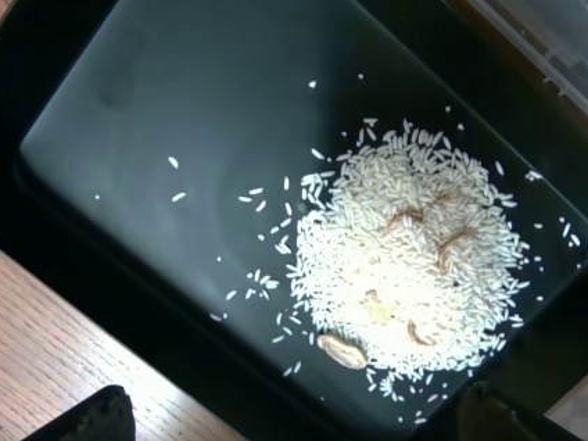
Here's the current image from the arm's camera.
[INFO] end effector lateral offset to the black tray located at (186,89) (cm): 4.9 left
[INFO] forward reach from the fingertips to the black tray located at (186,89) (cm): 14.8
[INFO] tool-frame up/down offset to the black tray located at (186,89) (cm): 4.7 up
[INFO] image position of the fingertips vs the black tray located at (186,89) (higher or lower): lower
